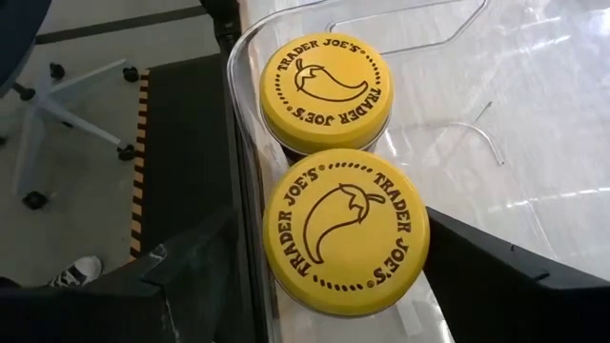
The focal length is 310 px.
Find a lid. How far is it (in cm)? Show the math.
Position in the image: (346, 234)
Edges: (272, 195), (420, 269)
Size in the image = √((420 - 272)² + (269 - 195)²) = 165 px
Real size ≈ 4.4 cm
Distance from the camera = focal length · real size / size in the image = 310 · 4.4 / 165 = 8.3 cm
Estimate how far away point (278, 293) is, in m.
0.186
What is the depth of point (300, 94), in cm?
9.5
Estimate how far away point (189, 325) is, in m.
0.069
